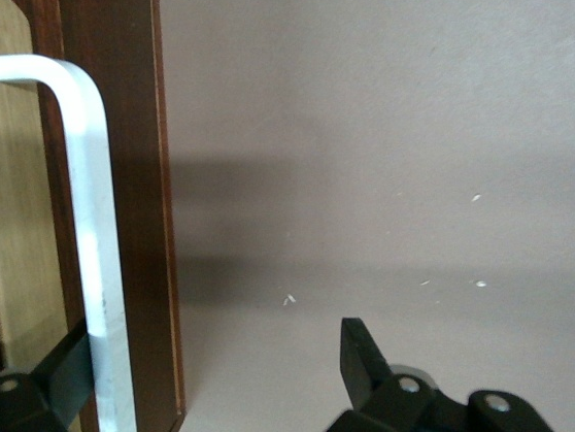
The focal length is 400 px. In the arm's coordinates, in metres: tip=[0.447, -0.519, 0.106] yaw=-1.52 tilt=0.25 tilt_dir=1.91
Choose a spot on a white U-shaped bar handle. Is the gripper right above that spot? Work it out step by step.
White U-shaped bar handle: pixel (72, 86)
Spot straight below the gripper: (273, 252)
Gap right in the image ≈ -0.029 m
Gap up in the image ≈ 0.100 m
Image right, in the arm's axes = (cos(yaw), sin(yaw)) = (cos(-1.52), sin(-1.52)) = (0.051, -0.999)
Image up, in the arm's axes = (-sin(yaw), cos(yaw)) = (0.999, 0.051)
Move = gap right × image right + gap up × image up = -0.029 × (0.051, -0.999) + 0.100 × (0.999, 0.051) = (0.098, 0.034) m
New position = tip + move = (0.447, -0.519) + (0.098, 0.034) = (0.545, -0.485) m
Length of the move = √(0.098² + 0.034²) = 0.104 m
Lined up (within 0.02 m)? 0.104 ≥ 0.02, so no
